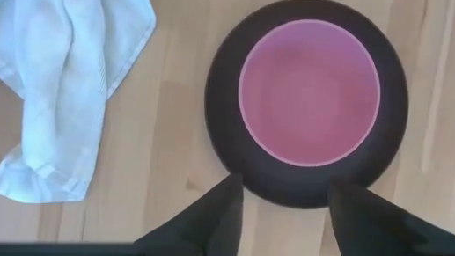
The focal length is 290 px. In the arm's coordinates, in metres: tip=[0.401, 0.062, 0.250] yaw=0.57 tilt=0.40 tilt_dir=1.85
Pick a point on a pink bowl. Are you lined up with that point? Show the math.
Pink bowl: pixel (309, 91)
Going straight down, the gripper lands at: (245, 166)
Error right in the picture ≈ 0.080 m
Error up in the picture ≈ 0.093 m
Picture right, in the arm's axes = (cos(yaw), sin(yaw)) = (cos(0.57), sin(0.57)) = (0.842, 0.540)
Picture up, in the arm's axes = (-sin(yaw), cos(yaw)) = (-0.540, 0.842)
Move = error right × picture right + error up × picture up = 0.080 × (0.842, 0.540) + 0.093 × (-0.540, 0.842) = (0.017, 0.122) m
Goal = tip + move = (0.401, 0.062) + (0.017, 0.122) = (0.418, 0.184) m
Distance to move = √(0.017² + 0.122²) = 0.123 m
Lined up (within 0.02 m)? 0.123 ≥ 0.02, so no
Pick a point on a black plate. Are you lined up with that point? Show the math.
Black plate: pixel (289, 185)
Going straight down, the gripper lands at: (245, 166)
Error right in the picture ≈ 0.055 m
Error up in the picture ≈ -0.023 m
Picture right, in the arm's axes = (cos(yaw), sin(yaw)) = (cos(0.57), sin(0.57)) = (0.842, 0.540)
Picture up, in the arm's axes = (-sin(yaw), cos(yaw)) = (-0.540, 0.842)
Move = error right × picture right + error up × picture up = 0.055 × (0.842, 0.540) + (-0.023) × (-0.540, 0.842) = (0.059, 0.010) m
Goal = tip + move = (0.401, 0.062) + (0.059, 0.010) = (0.460, 0.072) m
Distance to move = √(0.059² + 0.010²) = 0.060 m
Lined up (within 0.02 m)? 0.060 ≥ 0.02, so no
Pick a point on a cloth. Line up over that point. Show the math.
Cloth: pixel (62, 36)
Going straight down, the gripper lands at: (245, 166)
Error right in the picture ≈ -0.202 m
Error up in the picture ≈ 0.143 m
Picture right, in the arm's axes = (cos(yaw), sin(yaw)) = (cos(0.57), sin(0.57)) = (0.842, 0.540)
Picture up, in the arm's axes = (-sin(yaw), cos(yaw)) = (-0.540, 0.842)
Move = error right × picture right + error up × picture up = -0.202 × (0.842, 0.540) + 0.143 × (-0.540, 0.842) = (-0.247, 0.011) m
Goal = tip + move = (0.401, 0.062) + (-0.247, 0.011) = (0.154, 0.073) m
Distance to move = √((-0.247)² + 0.011²) = 0.247 m
Lined up to begin with (within 0.02 m)? 0.247 ≥ 0.02, so no
